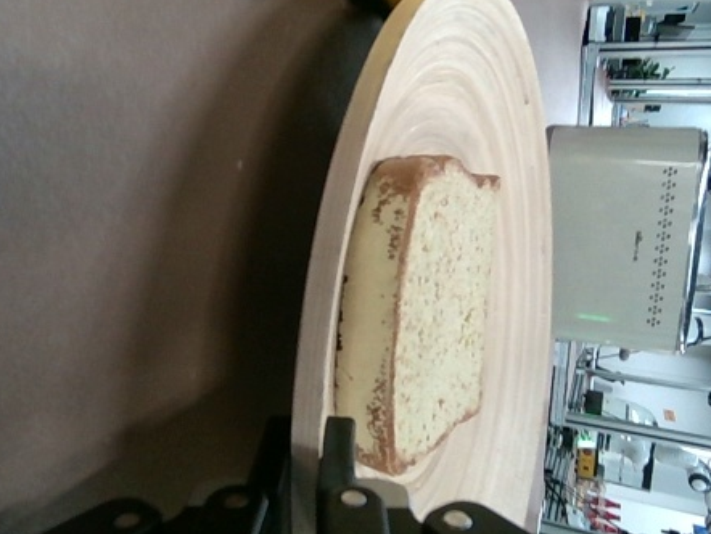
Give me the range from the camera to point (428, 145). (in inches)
9.8
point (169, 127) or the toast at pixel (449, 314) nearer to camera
point (169, 127)
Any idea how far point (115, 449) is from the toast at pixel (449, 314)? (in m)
0.127
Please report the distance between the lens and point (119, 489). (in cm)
14.0
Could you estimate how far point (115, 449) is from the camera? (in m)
0.136
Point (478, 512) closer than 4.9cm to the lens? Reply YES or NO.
NO
